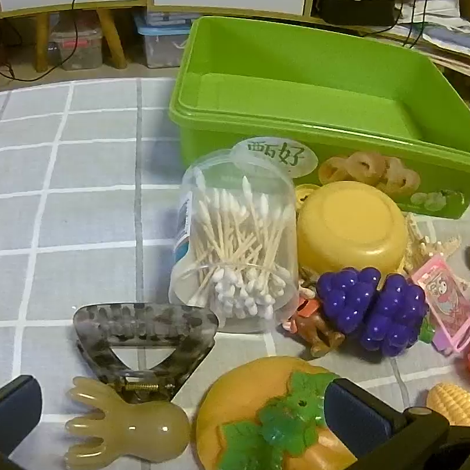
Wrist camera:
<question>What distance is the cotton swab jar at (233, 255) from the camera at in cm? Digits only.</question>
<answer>23.1</answer>
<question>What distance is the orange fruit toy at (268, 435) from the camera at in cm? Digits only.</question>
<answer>18.0</answer>
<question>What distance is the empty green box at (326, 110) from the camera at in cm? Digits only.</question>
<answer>38.9</answer>
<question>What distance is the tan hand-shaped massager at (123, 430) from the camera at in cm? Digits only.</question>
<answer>18.1</answer>
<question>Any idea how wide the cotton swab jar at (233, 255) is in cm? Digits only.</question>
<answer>6.2</answer>
